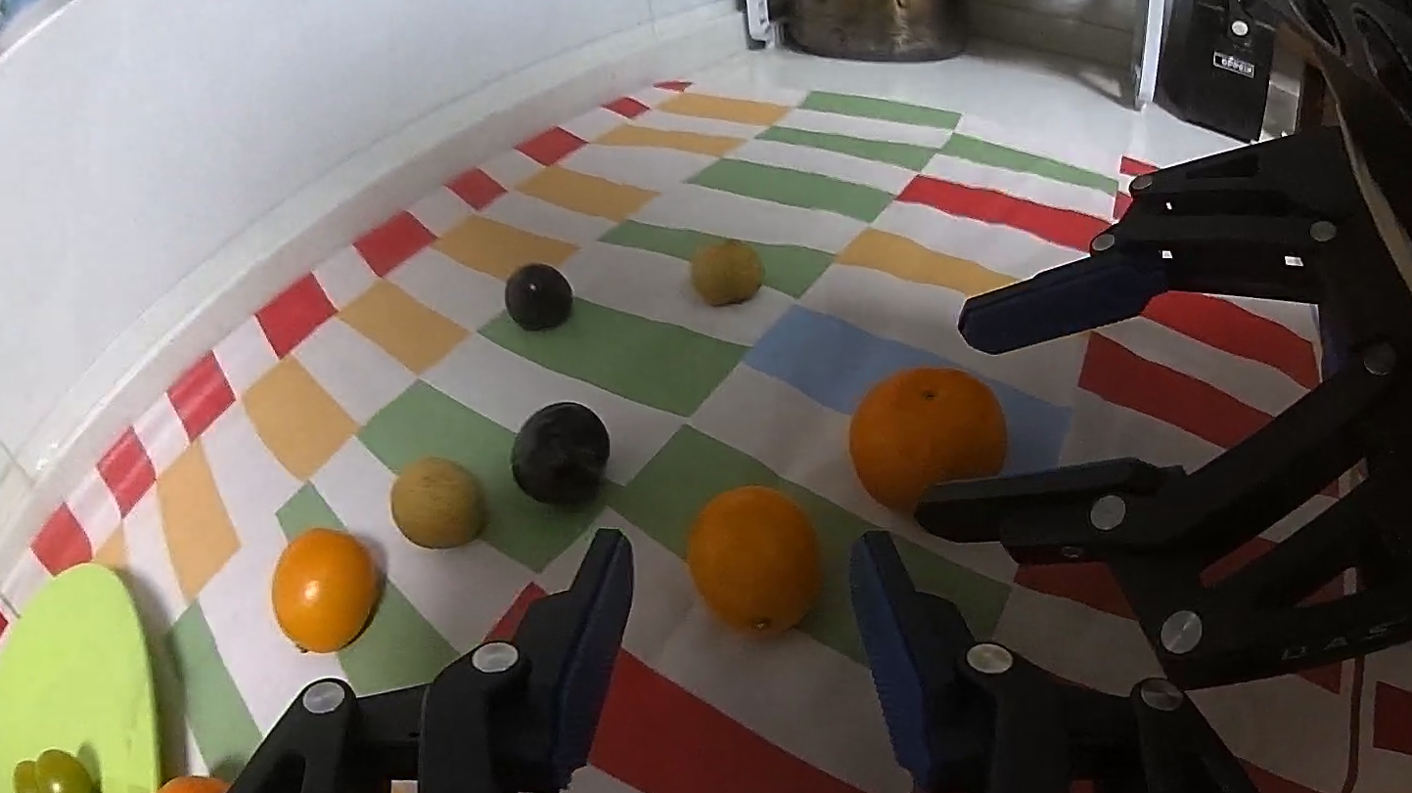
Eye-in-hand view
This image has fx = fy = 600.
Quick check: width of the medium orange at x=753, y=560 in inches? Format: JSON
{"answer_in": 1.2}
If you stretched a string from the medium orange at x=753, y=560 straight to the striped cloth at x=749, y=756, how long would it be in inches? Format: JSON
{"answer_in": 1.8}
